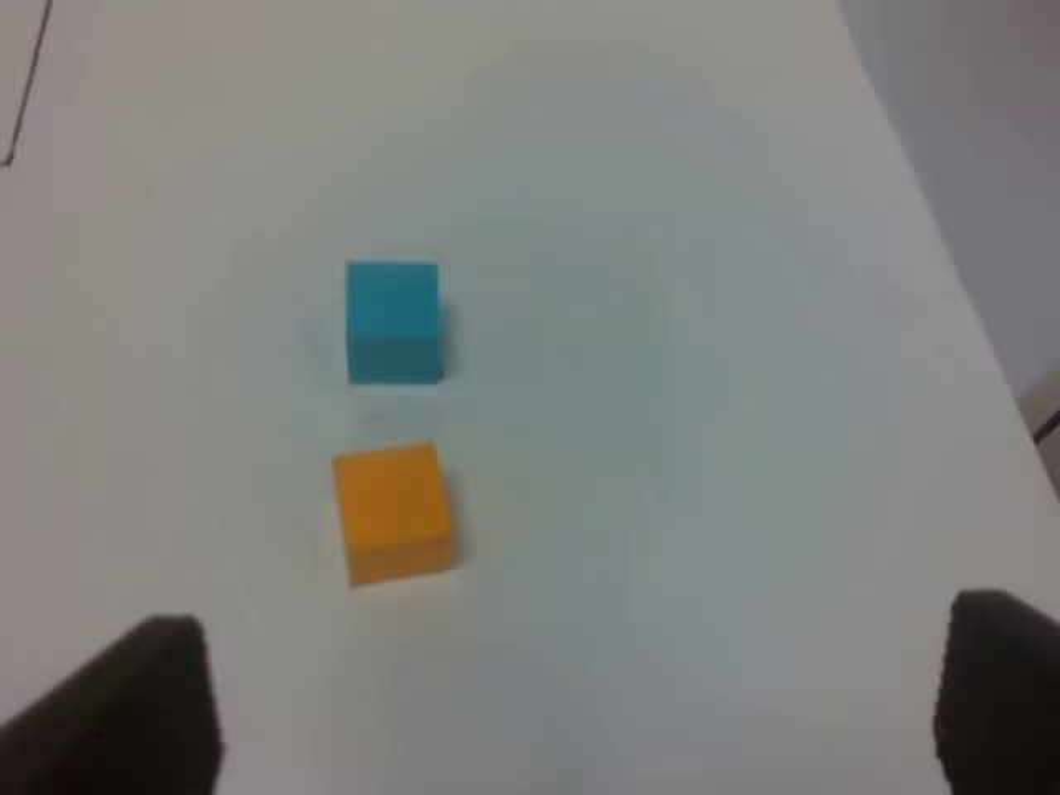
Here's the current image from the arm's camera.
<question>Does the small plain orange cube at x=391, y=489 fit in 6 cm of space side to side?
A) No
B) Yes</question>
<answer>B</answer>
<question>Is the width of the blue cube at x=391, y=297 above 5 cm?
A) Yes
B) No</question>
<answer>B</answer>
